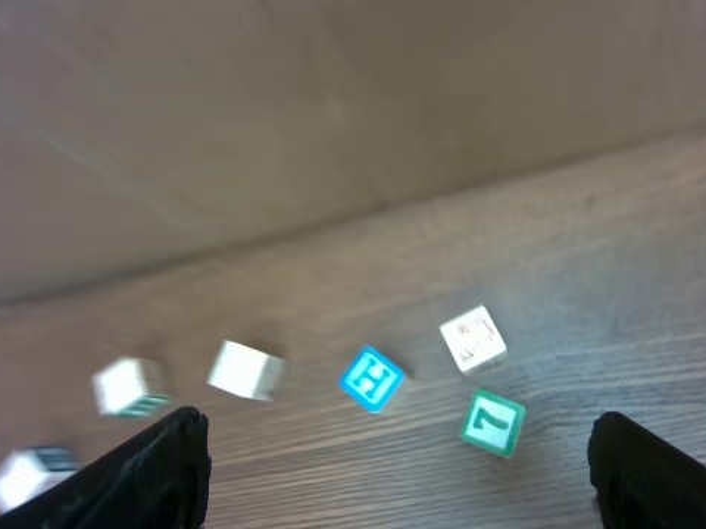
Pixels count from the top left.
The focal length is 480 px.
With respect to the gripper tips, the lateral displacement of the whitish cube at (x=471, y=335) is 35 millimetres to the right.
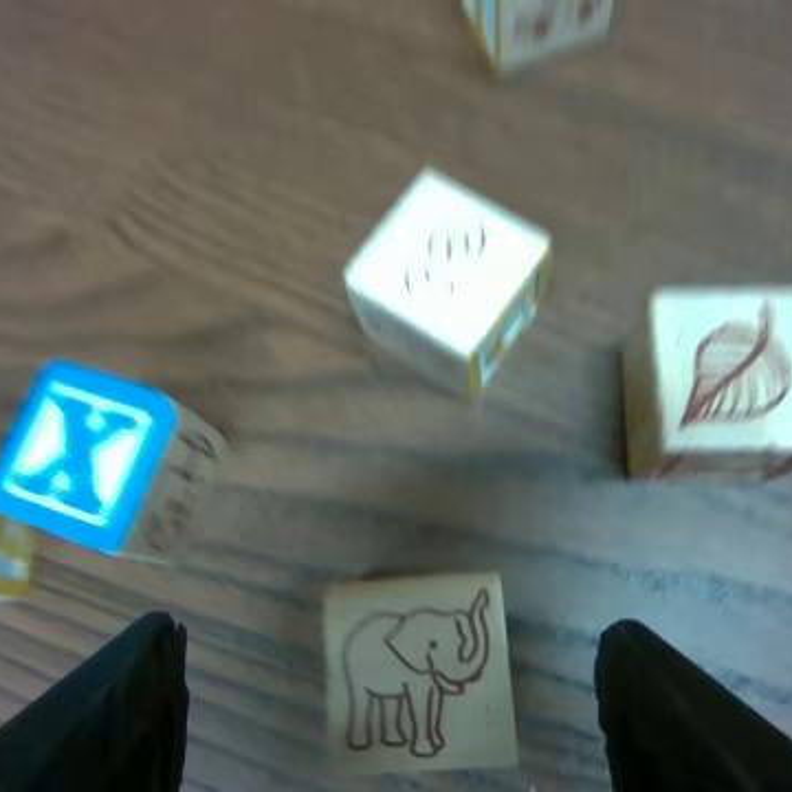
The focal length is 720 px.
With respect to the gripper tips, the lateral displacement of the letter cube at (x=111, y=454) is 55 millimetres to the left.
